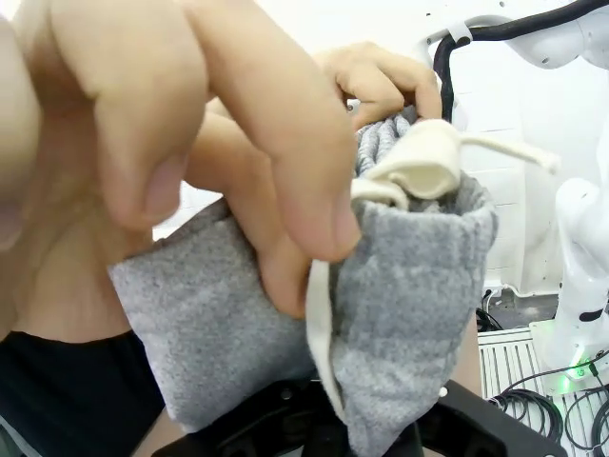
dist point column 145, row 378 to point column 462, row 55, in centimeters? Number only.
169.1
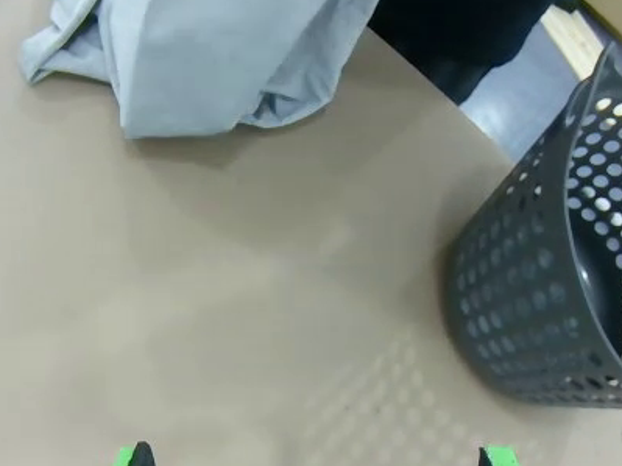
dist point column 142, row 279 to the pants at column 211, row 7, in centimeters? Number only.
21.3
